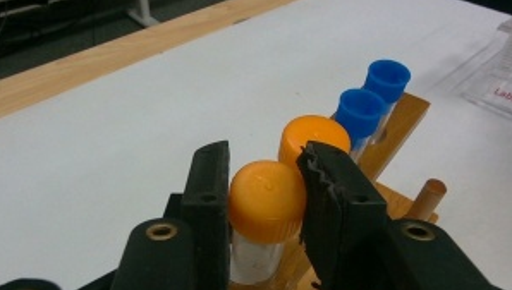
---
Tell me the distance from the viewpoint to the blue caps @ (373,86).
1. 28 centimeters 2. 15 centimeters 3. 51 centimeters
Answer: 2.
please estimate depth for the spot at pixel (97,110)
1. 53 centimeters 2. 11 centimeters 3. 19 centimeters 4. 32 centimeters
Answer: 4.
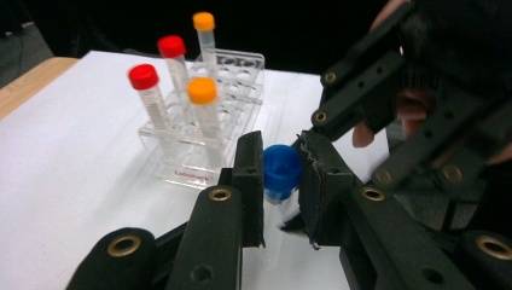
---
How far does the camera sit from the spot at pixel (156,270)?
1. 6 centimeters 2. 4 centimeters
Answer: 1.
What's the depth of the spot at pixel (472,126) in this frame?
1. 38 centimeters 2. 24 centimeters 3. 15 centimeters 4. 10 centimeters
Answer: 4.
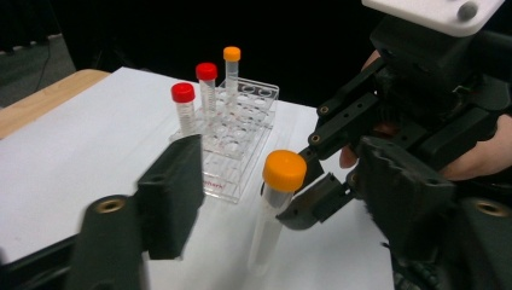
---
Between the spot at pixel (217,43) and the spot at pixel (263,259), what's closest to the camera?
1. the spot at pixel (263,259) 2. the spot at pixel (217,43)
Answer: 1.
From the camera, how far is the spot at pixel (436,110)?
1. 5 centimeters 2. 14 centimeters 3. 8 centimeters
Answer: 2.
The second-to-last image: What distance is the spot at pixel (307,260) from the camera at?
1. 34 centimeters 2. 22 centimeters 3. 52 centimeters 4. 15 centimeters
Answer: 2.
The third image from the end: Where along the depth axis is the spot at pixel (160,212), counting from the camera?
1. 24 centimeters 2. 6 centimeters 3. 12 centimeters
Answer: 1.
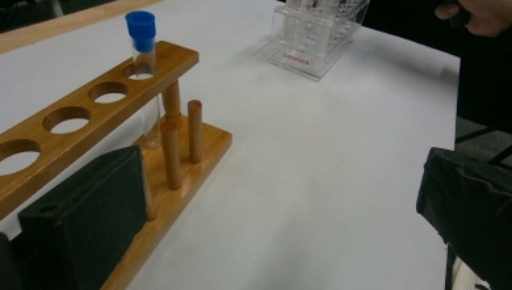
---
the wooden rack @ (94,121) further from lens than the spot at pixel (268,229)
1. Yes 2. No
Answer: 2.
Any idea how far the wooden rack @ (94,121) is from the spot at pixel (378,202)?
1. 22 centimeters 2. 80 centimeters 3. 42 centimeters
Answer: 1.
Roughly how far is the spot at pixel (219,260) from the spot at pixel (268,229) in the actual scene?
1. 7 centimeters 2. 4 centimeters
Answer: 2.
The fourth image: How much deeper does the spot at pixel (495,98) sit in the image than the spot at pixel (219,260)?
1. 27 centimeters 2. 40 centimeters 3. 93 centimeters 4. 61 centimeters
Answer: 3.
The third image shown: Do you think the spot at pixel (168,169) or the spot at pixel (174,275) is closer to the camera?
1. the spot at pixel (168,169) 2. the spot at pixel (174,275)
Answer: 1.
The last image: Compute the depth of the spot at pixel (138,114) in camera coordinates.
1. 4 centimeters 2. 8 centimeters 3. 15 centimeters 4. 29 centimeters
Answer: 4.
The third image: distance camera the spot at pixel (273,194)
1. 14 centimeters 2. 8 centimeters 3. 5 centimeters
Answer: 1.
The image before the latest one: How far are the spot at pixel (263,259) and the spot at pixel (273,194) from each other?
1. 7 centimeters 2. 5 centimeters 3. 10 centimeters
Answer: 1.
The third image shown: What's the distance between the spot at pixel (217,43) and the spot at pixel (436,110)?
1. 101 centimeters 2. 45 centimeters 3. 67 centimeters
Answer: 1.
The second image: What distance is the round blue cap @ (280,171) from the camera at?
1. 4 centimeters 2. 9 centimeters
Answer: 2.
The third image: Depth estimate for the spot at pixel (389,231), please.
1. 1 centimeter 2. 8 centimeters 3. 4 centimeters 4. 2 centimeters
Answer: 2.
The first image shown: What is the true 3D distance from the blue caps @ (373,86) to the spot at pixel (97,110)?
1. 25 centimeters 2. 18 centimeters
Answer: 1.
